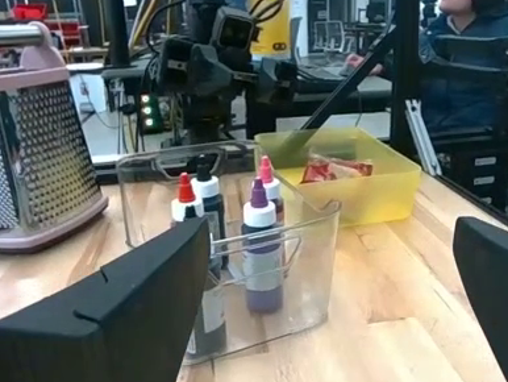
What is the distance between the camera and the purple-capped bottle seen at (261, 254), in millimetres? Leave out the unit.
311
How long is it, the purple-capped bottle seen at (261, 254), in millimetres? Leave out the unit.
108
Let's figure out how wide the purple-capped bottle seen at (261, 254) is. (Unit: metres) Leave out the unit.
0.025
